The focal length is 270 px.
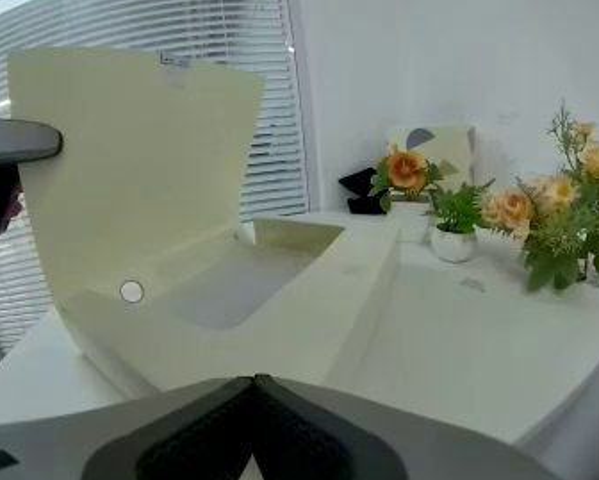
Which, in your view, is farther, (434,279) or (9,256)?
(9,256)

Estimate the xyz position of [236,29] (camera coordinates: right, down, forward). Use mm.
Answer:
(-136, -511, 541)

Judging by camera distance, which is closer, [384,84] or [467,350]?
[467,350]

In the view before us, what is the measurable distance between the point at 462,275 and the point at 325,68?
54.1 cm

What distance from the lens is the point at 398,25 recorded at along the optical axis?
1.893 feet

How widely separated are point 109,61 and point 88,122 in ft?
0.180

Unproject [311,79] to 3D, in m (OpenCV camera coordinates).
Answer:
(0.036, -0.376, 0.584)

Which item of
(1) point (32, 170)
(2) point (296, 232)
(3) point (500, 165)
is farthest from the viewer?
(3) point (500, 165)

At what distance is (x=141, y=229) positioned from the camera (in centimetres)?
24.5

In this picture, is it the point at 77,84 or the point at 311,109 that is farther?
the point at 311,109

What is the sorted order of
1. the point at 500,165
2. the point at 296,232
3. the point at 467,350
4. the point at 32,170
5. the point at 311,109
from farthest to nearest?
the point at 311,109, the point at 500,165, the point at 296,232, the point at 467,350, the point at 32,170

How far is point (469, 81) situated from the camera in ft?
1.545

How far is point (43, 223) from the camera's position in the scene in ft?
0.521

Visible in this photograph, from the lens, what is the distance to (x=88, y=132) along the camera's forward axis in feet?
0.557

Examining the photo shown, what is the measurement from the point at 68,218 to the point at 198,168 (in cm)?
14.5

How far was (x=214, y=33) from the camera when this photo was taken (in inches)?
20.76

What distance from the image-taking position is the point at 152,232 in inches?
10.15

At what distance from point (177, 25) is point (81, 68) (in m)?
0.517

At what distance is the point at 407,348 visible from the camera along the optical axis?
0.696ft

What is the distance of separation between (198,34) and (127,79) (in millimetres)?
490

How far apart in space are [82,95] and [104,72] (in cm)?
2.7

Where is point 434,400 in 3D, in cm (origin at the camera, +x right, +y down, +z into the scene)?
(9.4, 10.7, 16.1)

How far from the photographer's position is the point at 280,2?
0.539m
